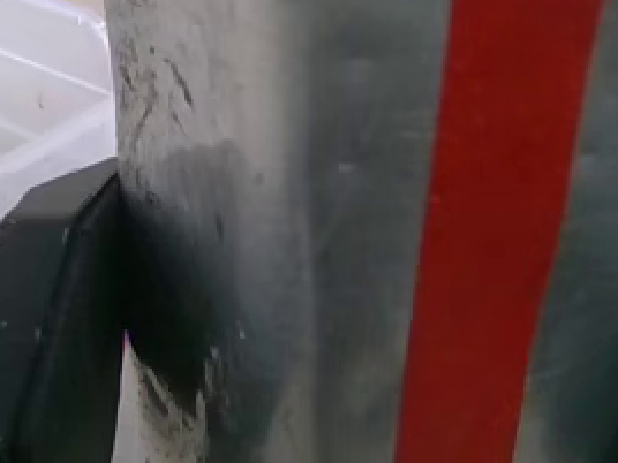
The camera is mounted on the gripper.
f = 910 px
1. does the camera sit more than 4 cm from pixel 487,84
yes
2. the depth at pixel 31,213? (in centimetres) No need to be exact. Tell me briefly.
8 cm.
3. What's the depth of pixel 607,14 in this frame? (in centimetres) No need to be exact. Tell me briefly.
6 cm, roughly.
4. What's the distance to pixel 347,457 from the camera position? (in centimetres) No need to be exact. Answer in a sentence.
It's about 7 cm away.
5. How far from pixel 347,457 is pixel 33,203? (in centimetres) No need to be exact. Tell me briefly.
About 4 cm.
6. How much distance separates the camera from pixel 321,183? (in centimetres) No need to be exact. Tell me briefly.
6 cm, roughly.
